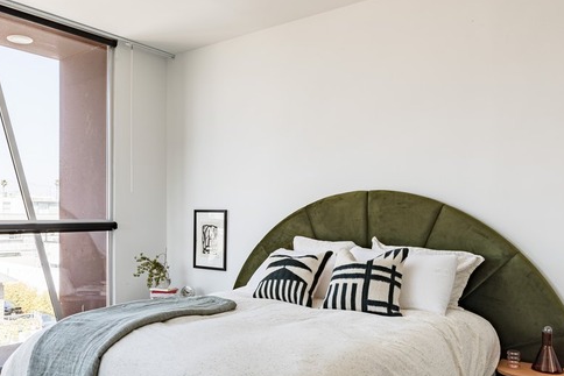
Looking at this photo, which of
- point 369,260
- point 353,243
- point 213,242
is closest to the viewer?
point 369,260

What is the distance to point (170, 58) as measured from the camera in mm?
5117

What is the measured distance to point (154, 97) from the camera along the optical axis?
500 cm

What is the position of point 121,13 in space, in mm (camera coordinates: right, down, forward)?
(-1261, -1365, 4049)

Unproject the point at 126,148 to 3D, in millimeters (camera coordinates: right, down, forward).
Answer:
(-1444, -366, 4700)

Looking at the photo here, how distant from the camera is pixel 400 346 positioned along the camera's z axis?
2287mm

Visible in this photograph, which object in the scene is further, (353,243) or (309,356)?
(353,243)

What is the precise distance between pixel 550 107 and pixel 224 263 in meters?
2.73

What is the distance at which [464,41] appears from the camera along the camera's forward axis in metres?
3.54

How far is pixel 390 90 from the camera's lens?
3809mm

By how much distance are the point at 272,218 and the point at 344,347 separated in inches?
90.9

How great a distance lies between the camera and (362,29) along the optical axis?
3959mm

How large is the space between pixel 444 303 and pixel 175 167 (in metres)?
2.94

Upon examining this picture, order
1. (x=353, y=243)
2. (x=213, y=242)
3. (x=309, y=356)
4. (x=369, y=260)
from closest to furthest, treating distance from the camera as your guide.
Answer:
1. (x=309, y=356)
2. (x=369, y=260)
3. (x=353, y=243)
4. (x=213, y=242)

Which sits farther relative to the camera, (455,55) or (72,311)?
(72,311)

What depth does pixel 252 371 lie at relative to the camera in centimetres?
179

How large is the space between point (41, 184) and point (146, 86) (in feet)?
4.69

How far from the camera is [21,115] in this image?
13.1ft

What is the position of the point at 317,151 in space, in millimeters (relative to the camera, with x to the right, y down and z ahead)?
(269, -277, 4130)

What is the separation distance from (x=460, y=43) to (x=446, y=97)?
34cm

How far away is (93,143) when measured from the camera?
4.52m

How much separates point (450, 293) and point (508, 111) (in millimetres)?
1188

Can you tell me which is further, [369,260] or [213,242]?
[213,242]
